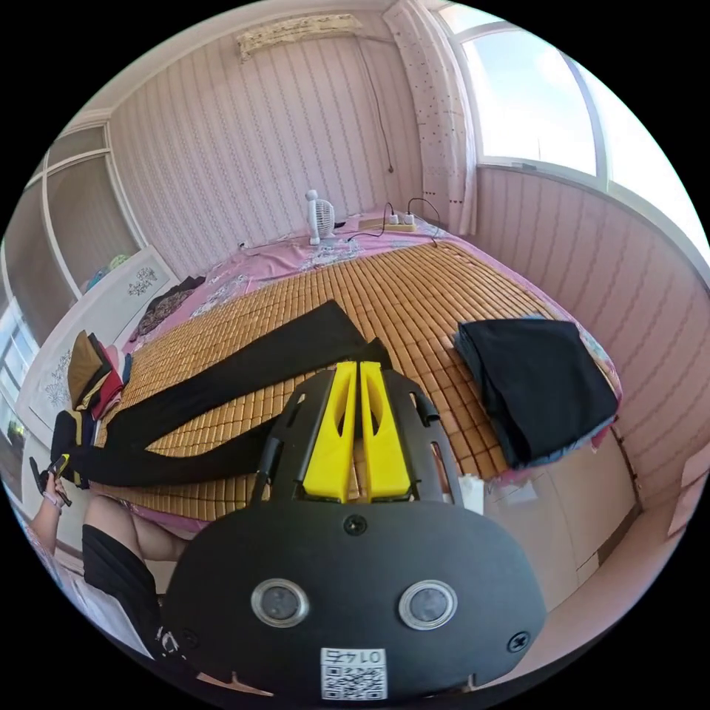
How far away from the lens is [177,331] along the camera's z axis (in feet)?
2.72

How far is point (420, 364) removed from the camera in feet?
1.33

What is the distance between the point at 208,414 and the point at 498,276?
0.96 metres

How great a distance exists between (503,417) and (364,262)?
764mm

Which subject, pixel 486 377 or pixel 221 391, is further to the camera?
pixel 221 391

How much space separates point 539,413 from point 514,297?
1.379 ft

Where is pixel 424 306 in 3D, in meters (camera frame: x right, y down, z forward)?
(0.185, -0.151, 0.533)

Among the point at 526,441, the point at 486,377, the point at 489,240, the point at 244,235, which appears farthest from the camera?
the point at 244,235

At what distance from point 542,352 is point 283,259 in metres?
1.24

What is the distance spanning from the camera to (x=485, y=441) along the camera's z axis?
27.9 centimetres

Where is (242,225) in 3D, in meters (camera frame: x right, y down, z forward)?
(-1.085, -1.301, 1.547)

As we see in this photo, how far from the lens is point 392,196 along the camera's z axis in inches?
63.26

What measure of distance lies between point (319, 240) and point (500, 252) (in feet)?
4.20

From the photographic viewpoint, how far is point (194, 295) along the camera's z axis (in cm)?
116.3

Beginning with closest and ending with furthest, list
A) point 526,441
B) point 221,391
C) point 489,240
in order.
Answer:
point 526,441 < point 221,391 < point 489,240

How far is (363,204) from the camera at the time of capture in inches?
64.41

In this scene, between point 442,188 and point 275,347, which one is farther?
point 442,188

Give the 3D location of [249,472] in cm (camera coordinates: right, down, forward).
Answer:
(-19.4, 19.9, 31.5)

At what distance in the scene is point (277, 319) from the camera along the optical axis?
2.099 ft

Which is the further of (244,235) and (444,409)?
(244,235)

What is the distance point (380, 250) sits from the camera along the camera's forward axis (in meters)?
0.88

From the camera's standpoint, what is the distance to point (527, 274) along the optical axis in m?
1.01

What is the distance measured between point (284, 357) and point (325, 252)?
2.482 feet
